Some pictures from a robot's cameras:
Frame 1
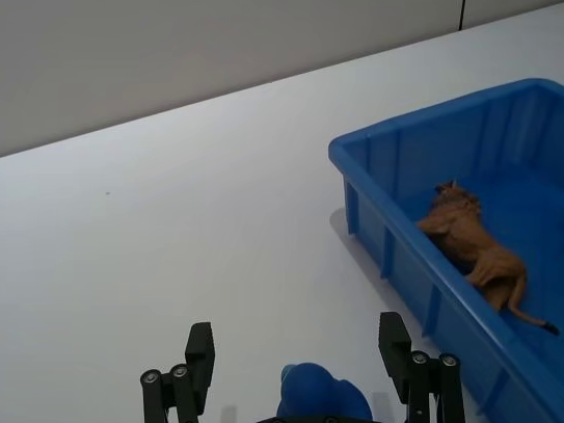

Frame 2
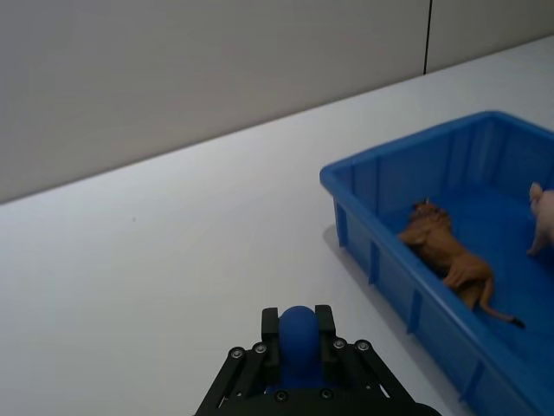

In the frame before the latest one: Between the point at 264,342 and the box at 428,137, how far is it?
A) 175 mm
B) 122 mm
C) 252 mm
A)

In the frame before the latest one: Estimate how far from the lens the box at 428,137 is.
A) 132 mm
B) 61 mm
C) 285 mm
C)

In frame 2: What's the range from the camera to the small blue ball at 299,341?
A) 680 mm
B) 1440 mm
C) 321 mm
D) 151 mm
D)

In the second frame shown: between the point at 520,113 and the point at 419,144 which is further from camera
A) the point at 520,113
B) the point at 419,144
A)

